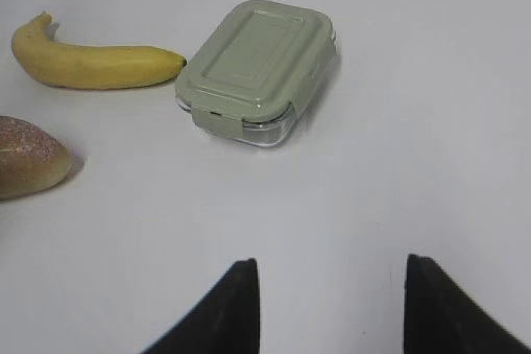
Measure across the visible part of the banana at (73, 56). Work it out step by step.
True size ~ 14.7 cm
Edge pixels: (13, 38), (157, 83)
Size in the image = sqrt((157 - 13)**2 + (83 - 38)**2) = 151 px
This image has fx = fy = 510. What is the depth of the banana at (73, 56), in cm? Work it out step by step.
Depth = focal length * true size / size in the image = 510 * 14.7 / 151 = 49.6 cm
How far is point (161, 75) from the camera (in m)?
0.486
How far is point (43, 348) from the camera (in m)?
0.353
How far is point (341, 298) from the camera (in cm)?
36.0
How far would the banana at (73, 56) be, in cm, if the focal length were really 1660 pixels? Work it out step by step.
Depth = focal length * true size / size in the image = 1660 * 14.7 / 151 = 161.6 cm
